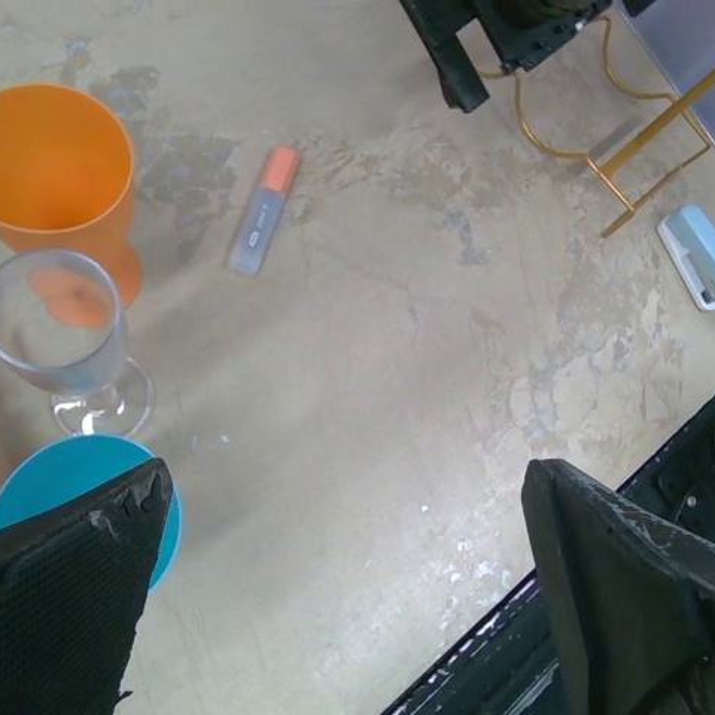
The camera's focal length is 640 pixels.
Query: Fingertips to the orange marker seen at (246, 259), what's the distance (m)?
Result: 0.384
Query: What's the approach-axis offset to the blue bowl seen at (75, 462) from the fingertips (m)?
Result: 0.088
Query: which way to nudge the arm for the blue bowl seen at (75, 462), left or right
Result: left
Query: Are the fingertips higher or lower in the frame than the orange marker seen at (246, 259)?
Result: lower
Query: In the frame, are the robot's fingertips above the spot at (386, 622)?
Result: yes
